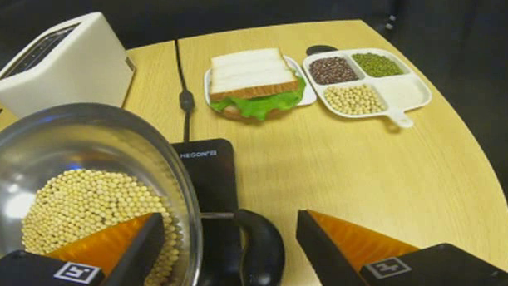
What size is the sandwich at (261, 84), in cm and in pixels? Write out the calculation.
Actual size ≈ 10.7 cm
Opposite edges: (208, 92), (302, 78)
Apparent size = √((302 − 208)² + (92 − 78)²) = 95 px
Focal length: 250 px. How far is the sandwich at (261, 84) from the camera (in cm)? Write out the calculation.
Distance = focal length × actual size / apparent size = 250 × 10.7 / 95 = 28.2 cm
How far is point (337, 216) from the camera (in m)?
0.196
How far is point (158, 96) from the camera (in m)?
0.346
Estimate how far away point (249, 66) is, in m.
0.298
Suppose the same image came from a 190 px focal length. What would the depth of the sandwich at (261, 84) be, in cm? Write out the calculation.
Distance = focal length × actual size / apparent size = 190 × 10.7 / 95 = 21.4 cm
